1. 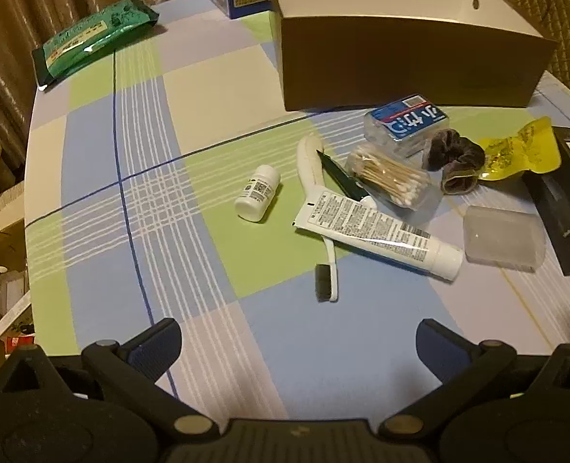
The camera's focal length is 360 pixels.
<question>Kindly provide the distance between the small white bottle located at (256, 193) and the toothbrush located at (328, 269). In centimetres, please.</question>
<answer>about 8.8 centimetres</answer>
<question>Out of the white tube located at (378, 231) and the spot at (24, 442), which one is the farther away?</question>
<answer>the white tube located at (378, 231)</answer>
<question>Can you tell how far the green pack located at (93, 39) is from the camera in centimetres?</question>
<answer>about 44.0 centimetres</answer>
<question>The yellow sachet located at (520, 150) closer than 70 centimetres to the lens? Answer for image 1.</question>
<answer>yes</answer>
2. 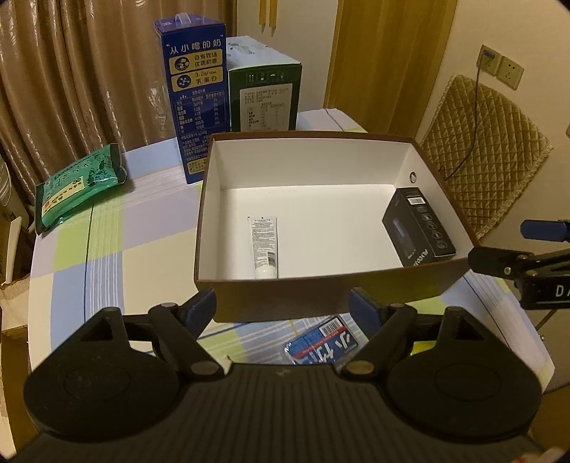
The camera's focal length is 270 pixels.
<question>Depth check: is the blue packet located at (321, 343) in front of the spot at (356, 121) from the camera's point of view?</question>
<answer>yes</answer>
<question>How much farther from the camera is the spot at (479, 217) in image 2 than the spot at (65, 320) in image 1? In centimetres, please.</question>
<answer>44.8 centimetres</answer>
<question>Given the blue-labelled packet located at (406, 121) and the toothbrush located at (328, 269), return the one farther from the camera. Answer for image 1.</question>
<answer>the blue-labelled packet</answer>
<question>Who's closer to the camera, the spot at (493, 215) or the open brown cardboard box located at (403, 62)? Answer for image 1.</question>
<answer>the spot at (493, 215)</answer>
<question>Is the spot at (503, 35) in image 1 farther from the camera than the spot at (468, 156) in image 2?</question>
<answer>no</answer>
